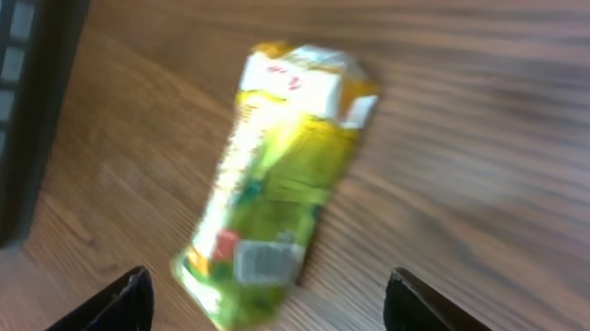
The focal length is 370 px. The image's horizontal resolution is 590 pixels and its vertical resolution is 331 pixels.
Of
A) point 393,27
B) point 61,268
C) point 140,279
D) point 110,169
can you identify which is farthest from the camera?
point 61,268

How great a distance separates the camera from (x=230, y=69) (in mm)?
235

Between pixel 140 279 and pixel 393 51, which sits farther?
pixel 393 51

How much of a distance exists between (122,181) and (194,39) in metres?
0.13

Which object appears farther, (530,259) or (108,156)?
(108,156)

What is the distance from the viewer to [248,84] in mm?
169

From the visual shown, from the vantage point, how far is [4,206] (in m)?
0.34

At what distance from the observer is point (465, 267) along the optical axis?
17.0 cm

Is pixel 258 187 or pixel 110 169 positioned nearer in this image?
pixel 258 187

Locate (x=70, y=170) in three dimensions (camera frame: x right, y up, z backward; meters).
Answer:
(-0.210, -0.005, -0.333)

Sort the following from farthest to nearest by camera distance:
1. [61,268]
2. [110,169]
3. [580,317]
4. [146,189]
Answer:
1. [61,268]
2. [110,169]
3. [146,189]
4. [580,317]

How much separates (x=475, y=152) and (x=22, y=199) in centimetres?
40.3

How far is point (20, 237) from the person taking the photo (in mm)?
386

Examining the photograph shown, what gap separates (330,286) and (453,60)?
0.13 metres

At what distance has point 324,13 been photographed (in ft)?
0.66

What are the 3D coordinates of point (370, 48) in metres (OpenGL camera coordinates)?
(0.038, 0.059, -0.189)

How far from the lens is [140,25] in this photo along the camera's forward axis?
0.28 m

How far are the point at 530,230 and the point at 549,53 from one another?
2.80 inches

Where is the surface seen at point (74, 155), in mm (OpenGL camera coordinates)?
(-206, 9, -331)

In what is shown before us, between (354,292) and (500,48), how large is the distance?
0.13m

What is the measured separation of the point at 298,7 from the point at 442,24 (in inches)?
3.12

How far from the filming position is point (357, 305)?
19.5 centimetres

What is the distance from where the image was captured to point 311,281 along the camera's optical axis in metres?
0.21
